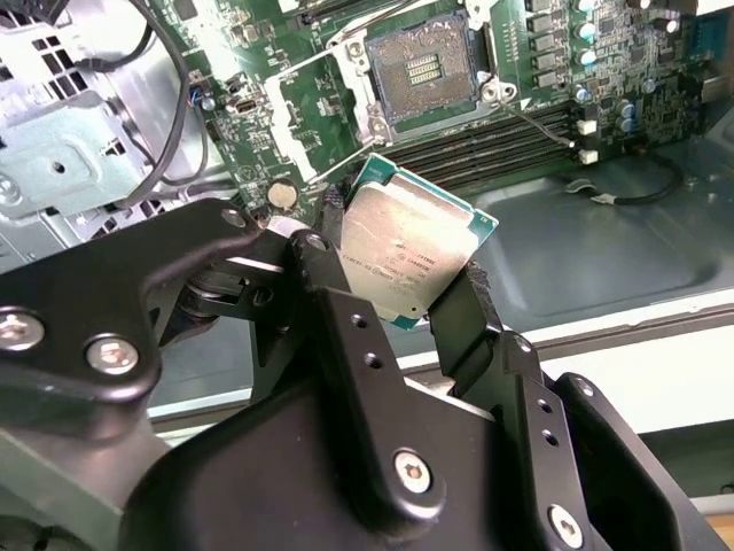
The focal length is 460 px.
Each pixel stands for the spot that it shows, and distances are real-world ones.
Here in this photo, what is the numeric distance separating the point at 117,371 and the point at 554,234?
25.2 centimetres

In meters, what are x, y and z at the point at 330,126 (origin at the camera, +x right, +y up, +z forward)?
(-0.022, 0.094, 0.293)

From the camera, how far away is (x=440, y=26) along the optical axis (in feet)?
0.839

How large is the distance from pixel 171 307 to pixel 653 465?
0.352 ft

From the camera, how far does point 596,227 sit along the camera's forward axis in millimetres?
258

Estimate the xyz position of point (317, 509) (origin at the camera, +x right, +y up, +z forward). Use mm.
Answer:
(-6, -31, 60)

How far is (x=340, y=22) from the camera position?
0.844 feet

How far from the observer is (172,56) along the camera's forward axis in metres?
0.263

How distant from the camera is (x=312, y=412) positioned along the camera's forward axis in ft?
0.242

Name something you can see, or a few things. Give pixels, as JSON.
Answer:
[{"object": "thin wire lever", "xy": [548, 132]}]

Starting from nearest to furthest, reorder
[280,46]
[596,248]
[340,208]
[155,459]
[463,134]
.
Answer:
1. [155,459]
2. [340,208]
3. [596,248]
4. [280,46]
5. [463,134]

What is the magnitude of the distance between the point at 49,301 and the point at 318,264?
5.5 cm

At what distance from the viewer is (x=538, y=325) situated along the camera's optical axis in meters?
0.208

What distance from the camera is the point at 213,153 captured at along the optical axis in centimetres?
32.2

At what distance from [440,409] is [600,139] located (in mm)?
268

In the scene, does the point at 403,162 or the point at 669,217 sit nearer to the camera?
the point at 669,217

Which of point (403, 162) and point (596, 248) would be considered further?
point (403, 162)

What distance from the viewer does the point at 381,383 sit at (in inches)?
3.05
